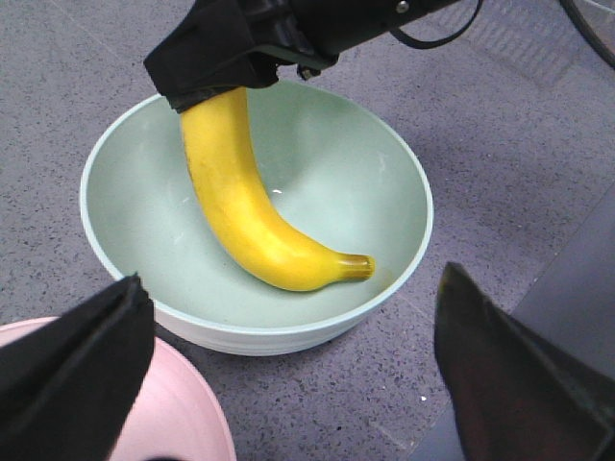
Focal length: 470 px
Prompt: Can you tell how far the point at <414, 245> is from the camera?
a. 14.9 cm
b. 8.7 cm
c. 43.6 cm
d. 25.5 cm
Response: d.

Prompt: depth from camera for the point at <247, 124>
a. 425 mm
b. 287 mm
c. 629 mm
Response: b.

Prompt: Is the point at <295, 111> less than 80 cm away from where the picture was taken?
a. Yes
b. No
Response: a.

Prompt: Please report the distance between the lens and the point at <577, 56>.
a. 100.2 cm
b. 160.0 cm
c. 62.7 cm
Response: c.

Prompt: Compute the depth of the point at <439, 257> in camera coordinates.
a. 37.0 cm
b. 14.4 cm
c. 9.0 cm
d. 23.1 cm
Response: a.

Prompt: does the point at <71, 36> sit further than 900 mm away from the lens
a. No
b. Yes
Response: a.

